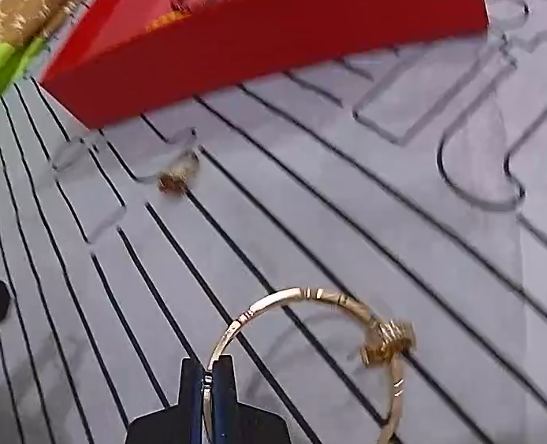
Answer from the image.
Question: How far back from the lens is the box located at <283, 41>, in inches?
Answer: 8.4 in

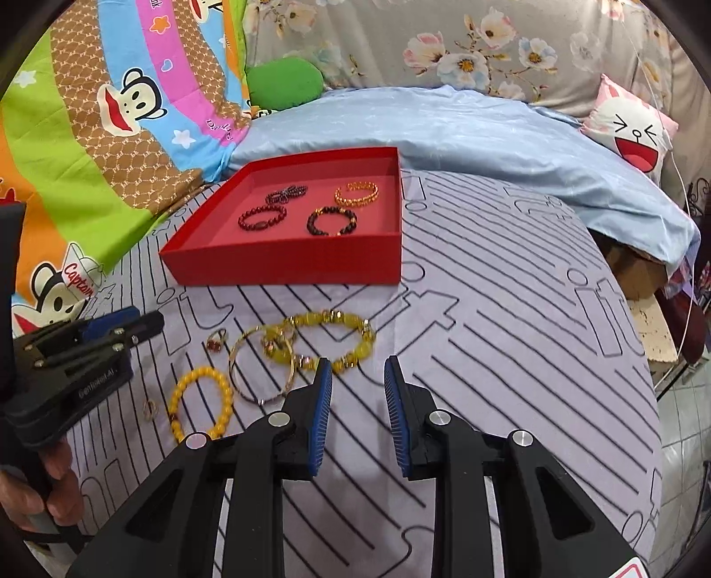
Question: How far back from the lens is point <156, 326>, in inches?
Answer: 6.4 in

